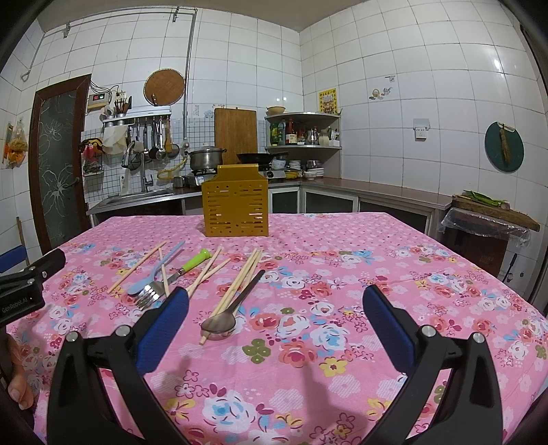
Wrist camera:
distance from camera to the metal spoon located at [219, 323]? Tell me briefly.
19.5 cm, roughly.
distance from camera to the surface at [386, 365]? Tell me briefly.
14.3 cm.
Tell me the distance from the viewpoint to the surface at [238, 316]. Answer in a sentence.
It's 22.9 cm away.
